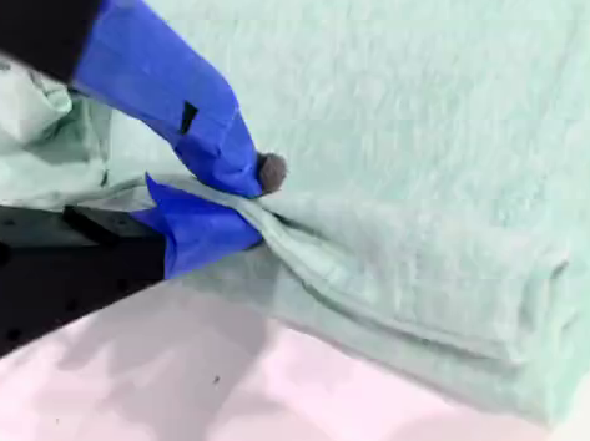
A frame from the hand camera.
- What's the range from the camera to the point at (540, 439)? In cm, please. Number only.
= 11.7
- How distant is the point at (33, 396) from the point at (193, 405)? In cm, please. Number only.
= 6.4
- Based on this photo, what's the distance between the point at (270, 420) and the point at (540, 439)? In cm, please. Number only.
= 6.7
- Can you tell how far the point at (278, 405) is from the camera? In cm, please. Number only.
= 14.5
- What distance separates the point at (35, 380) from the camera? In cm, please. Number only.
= 18.5
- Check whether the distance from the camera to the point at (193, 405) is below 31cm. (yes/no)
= yes
